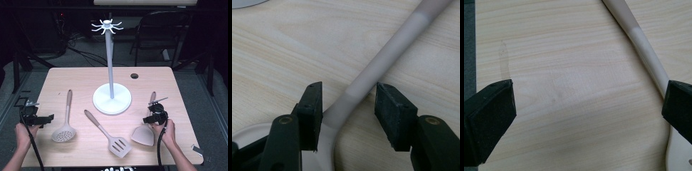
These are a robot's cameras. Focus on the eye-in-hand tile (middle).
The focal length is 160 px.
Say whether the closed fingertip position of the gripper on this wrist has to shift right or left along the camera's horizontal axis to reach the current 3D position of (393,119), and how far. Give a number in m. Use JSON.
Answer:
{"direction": "right", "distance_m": 0.021}

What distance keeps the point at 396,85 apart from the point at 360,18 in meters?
0.061

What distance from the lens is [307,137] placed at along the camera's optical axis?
0.225ft

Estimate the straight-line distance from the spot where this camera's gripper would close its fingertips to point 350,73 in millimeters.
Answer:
18

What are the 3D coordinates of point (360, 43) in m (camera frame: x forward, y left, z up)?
(0.124, -0.011, 0.033)

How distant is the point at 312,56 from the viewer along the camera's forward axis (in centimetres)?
12.6

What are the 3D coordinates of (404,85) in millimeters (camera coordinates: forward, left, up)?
(116, -43, 0)

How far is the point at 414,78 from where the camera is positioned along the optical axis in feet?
0.382

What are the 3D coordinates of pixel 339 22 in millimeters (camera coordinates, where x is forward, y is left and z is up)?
(129, 6, 53)

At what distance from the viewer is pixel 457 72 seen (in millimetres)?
115

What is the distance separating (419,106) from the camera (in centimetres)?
11.3

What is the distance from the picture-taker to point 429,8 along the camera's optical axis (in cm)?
10.0

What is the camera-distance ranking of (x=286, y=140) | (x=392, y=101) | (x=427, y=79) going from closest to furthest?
(x=286, y=140) → (x=392, y=101) → (x=427, y=79)

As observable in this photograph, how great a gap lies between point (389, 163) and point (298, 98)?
0.081 metres

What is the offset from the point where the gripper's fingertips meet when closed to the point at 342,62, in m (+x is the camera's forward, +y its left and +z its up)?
(0.010, 0.004, 0.024)

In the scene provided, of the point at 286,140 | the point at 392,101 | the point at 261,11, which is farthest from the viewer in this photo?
the point at 261,11

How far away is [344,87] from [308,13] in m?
0.072

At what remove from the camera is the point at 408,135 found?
71 millimetres

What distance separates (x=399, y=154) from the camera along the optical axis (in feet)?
0.357

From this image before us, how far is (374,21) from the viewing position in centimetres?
12.6

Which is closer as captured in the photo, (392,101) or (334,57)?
(392,101)

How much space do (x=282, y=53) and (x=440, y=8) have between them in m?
0.126

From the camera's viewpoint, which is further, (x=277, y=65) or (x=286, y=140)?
(x=277, y=65)

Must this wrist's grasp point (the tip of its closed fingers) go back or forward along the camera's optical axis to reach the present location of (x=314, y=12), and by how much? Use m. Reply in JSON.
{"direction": "forward", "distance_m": 0.019}

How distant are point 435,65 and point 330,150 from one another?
3.73 inches

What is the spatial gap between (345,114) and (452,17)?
0.110 m

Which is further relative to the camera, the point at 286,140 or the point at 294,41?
the point at 294,41
